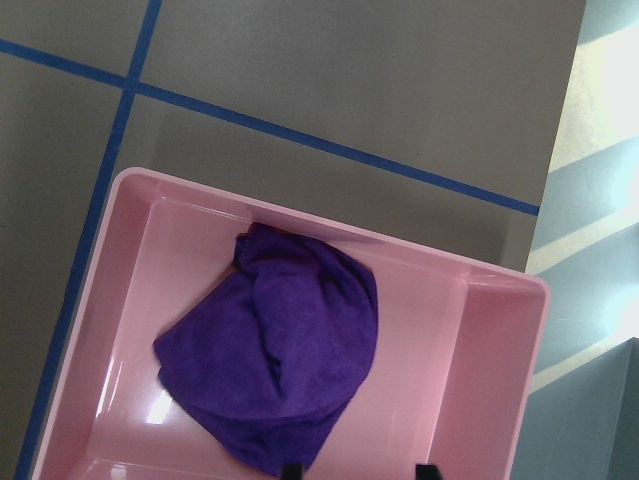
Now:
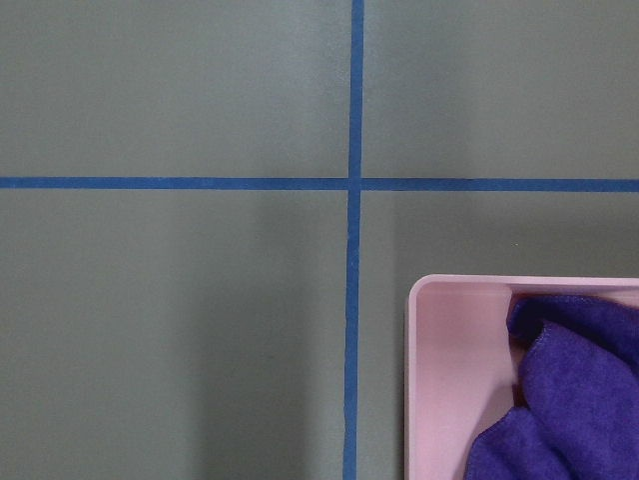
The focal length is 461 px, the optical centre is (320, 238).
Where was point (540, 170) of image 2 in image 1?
[300, 124]
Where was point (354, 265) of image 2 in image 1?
[110, 160]
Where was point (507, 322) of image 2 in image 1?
[236, 242]
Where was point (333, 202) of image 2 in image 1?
[105, 95]
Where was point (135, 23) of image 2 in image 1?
out of view
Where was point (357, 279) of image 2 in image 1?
[110, 174]
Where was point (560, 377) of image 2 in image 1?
[253, 290]
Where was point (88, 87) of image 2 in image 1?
out of view
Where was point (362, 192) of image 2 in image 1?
[136, 95]
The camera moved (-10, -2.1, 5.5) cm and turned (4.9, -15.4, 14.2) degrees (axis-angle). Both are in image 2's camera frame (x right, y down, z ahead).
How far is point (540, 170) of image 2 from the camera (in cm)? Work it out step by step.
In image 1: (300, 124)
Lens distortion: small
Without the rotation = (300, 124) rotated by (-4.9, 15.4, -14.2) degrees = (401, 156)
Shift in x = 401 - 540 = -139 px
Pixels from centre = 401 - 320 = 81 px
Depth = (focal length * move right - pixels from centre * move ahead) / shift = (461 * (-10) - 81 * 5.5) / (-139) = (-4610 - 445.5) / (-139) = -5055.5 / (-139) = 36.4 cm
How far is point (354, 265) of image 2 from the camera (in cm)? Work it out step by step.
In image 1: (110, 160)
Lens distortion: small
Without the rotation = (110, 160) rotated by (-4.9, 15.4, -14.2) degrees = (239, 239)
Shift in x = 239 - 354 = -115 px
Pixels from centre = 239 - 320 = -81 px
Depth = (focal length * move right - pixels from centre * move ahead) / shift = (461 * (-10) - (-81) * 5.5) / (-115) = (-4610 - (-445.5)) / (-115) = -4164.5 / (-115) = 36.2 cm
